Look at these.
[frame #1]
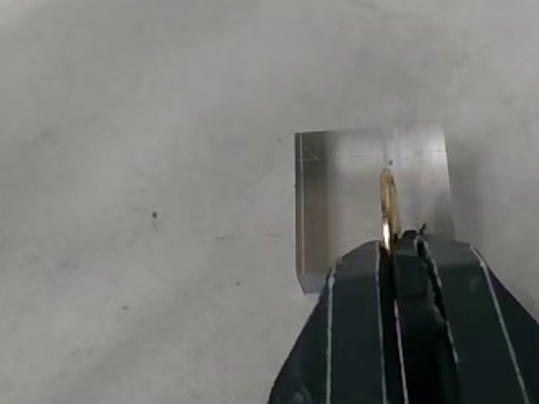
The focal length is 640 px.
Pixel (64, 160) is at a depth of sixteen centimetres.
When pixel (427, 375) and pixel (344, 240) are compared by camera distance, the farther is pixel (344, 240).
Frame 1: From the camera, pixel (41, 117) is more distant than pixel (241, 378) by four centimetres.
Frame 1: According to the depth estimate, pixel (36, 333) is fourteen centimetres from the camera.
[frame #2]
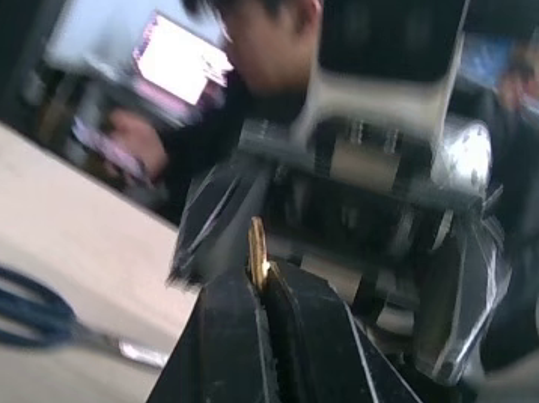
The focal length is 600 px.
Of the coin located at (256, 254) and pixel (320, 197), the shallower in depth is the coin located at (256, 254).
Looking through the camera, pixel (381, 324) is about nineteen centimetres away.
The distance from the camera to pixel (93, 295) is forty-six centimetres.
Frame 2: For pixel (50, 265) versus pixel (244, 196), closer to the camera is pixel (244, 196).
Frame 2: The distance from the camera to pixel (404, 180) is eighteen centimetres.
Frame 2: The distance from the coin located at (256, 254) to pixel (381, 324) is ten centimetres.
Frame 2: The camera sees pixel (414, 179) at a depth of eighteen centimetres.
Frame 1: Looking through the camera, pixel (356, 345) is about seven centimetres away.
